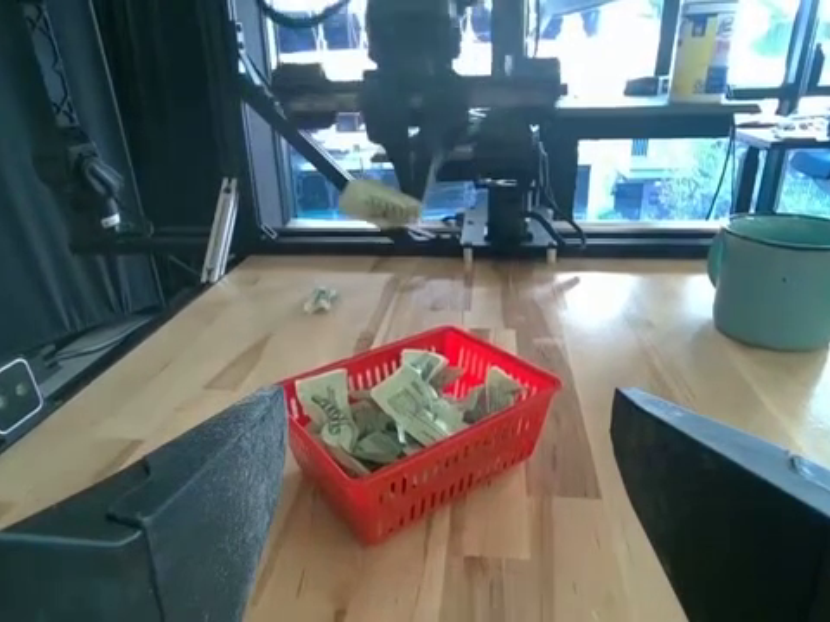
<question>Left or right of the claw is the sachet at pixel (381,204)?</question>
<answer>left</answer>
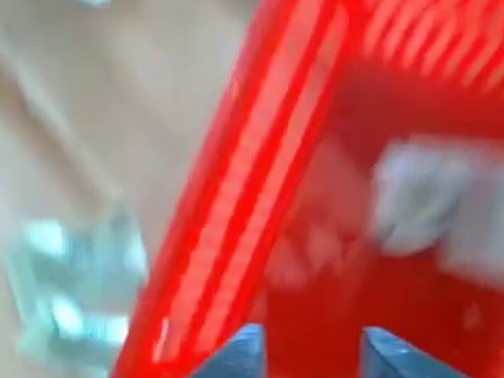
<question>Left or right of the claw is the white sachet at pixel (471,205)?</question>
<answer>right</answer>
